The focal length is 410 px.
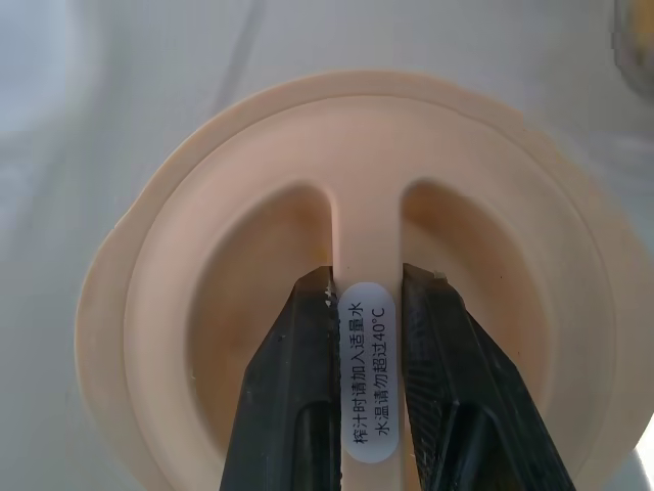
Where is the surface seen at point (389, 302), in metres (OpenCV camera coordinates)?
(0.014, 0.012, 0.086)

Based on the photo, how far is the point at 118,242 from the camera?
0.320 feet

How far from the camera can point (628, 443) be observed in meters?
0.091

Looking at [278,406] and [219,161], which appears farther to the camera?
[219,161]

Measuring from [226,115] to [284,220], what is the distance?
1.23 inches

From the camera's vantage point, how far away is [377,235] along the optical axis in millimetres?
88

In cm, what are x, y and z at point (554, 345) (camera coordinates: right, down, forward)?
(5.3, 2.3, 9.3)

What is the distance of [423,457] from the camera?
6.9cm

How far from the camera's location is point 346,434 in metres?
0.084

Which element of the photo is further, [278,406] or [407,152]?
[407,152]

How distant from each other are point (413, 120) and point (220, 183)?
48mm

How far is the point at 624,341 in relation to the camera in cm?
9.0

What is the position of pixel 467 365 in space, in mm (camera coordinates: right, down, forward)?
(23, 19, 65)

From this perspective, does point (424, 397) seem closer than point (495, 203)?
Yes

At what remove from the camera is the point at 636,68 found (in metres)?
0.170

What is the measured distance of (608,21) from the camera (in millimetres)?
172

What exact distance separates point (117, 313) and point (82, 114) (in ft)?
0.558

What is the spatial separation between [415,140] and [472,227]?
26mm

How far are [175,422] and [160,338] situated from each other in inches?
0.78

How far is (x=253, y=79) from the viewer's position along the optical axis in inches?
7.94

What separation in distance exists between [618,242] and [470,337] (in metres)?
0.050
